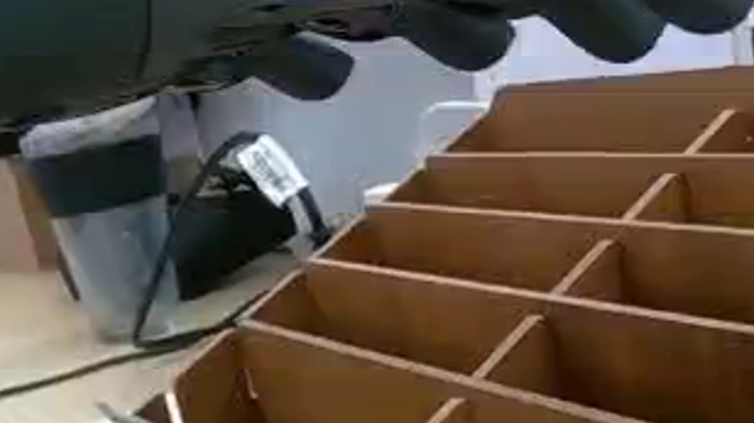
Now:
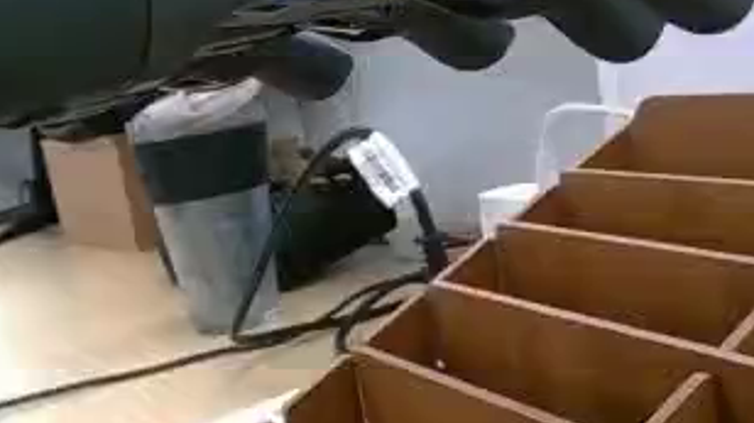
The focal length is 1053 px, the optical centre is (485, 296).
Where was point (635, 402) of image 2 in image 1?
[480, 344]
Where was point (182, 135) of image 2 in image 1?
[76, 149]
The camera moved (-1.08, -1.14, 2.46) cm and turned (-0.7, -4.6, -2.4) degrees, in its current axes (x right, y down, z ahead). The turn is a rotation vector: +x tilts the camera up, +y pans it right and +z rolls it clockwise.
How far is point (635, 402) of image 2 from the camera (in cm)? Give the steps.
Match in image 1: (480, 344)
Lens distortion: small
With the camera's turn undone = (480, 344) rotated by (0.7, 4.6, 2.4) degrees = (563, 333)
Parallax in x = 563 - 635 = -72 px
Pixels from centre = 563 - 485 = 78 px
Depth = (focal length * move right - pixels from centre * move ahead) / parallax = (1053 * (-1.08) - 78 * 2.46) / (-72) = (-1137.24 - 191.88) / (-72) = -1329.12 / (-72) = 18.5 cm
